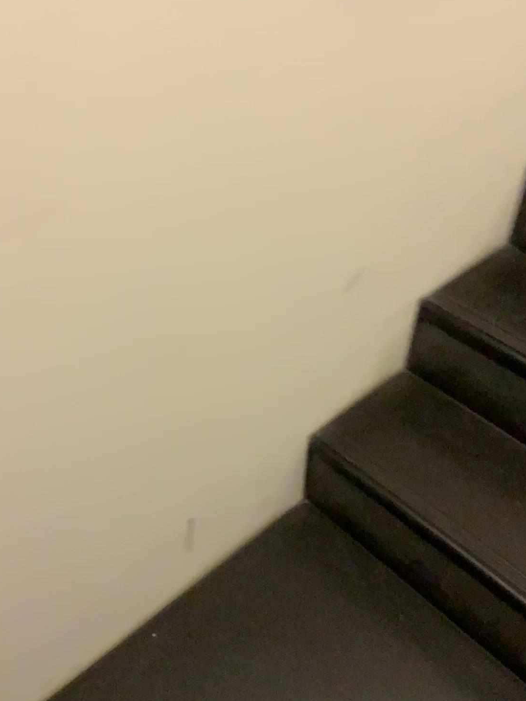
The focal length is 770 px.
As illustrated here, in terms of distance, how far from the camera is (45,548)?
3.27 feet

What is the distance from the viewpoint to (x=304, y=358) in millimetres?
1231

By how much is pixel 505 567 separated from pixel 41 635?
70 cm

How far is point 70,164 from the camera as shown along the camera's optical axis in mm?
716

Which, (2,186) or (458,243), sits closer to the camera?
(2,186)

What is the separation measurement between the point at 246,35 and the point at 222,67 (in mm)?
42

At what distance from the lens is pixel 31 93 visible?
65cm

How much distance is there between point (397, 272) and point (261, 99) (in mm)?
538

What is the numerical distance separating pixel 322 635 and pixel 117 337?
27.1 inches

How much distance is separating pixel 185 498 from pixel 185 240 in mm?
469

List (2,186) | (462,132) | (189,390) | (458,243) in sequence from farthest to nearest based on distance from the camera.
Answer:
1. (458,243)
2. (462,132)
3. (189,390)
4. (2,186)

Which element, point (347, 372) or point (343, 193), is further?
point (347, 372)

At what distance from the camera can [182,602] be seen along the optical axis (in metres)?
1.32

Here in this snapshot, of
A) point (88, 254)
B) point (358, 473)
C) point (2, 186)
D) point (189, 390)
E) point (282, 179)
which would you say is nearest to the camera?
point (2, 186)

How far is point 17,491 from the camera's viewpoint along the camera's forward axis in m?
0.90

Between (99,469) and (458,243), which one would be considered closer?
(99,469)

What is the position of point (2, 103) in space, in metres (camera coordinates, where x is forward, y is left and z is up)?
(0.64, 0.22, 0.20)

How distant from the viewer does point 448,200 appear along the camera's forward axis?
4.29ft

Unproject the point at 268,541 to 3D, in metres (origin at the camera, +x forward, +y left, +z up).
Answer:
(1.42, -0.01, -0.35)

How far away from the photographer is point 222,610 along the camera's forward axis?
1315 millimetres

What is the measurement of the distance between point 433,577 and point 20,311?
85 centimetres

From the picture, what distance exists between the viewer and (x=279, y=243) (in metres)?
1.02

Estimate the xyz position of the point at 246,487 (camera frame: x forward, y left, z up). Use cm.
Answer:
(131, 3, -23)
